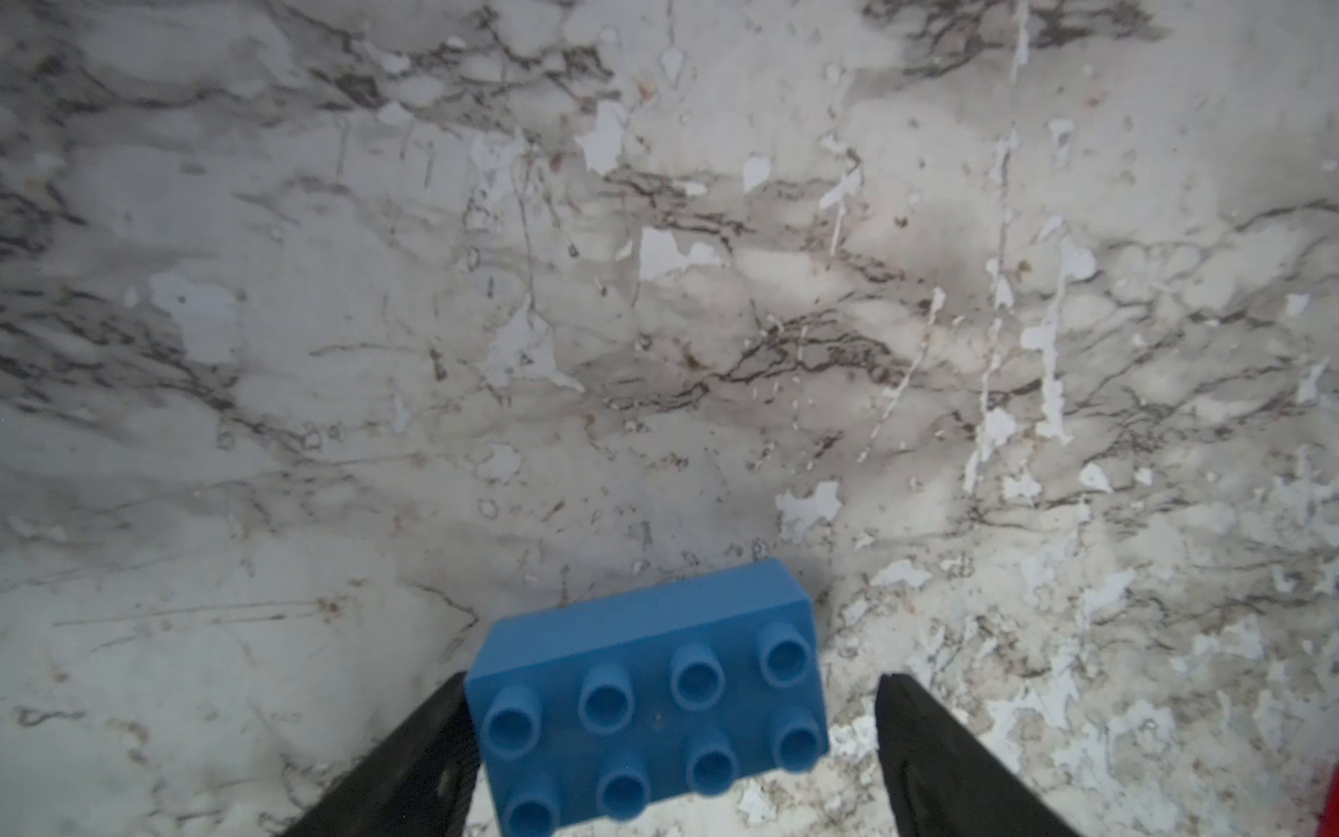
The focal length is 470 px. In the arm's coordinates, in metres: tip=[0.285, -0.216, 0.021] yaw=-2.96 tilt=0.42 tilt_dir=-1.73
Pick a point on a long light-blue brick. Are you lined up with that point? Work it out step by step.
Long light-blue brick: pixel (653, 695)
Where the gripper would land: (675, 692)
Error right in the picture ≈ -0.006 m
Error up in the picture ≈ 0.008 m
Picture right, in the arm's axes = (cos(yaw), sin(yaw)) = (cos(-2.96), sin(-2.96)) = (-0.984, -0.181)
Picture up, in the arm's axes = (-sin(yaw), cos(yaw)) = (0.181, -0.984)
Move = error right · picture right + error up · picture up = -0.006 · (-0.984, -0.181) + 0.008 · (0.181, -0.984) = (0.007, -0.007) m
New position = tip + move = (0.285, -0.216) + (0.007, -0.007) = (0.292, -0.223) m
Distance to move = √(0.007² + (-0.007)²) = 0.010 m
Lined up (within 0.02 m)? 0.010 < 0.02, so yes
